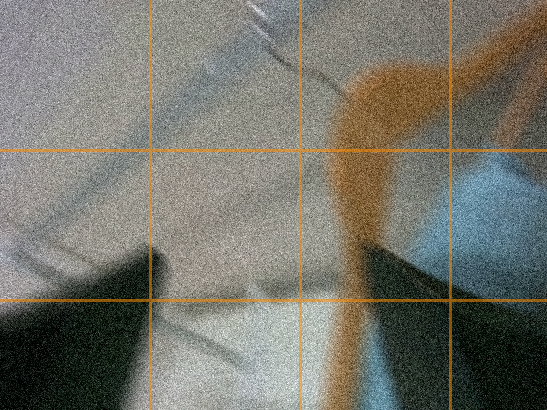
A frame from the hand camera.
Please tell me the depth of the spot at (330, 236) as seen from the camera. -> About 61.0 centimetres
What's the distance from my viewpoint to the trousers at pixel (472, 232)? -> About 23.4 centimetres
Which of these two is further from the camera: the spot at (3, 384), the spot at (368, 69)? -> The spot at (368, 69)
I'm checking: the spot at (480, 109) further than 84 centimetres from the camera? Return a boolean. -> False
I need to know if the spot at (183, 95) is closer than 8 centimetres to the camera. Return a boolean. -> False
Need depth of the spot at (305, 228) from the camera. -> About 60.6 centimetres
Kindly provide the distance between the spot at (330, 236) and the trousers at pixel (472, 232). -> About 37.9 centimetres
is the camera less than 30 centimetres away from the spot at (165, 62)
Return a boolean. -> False
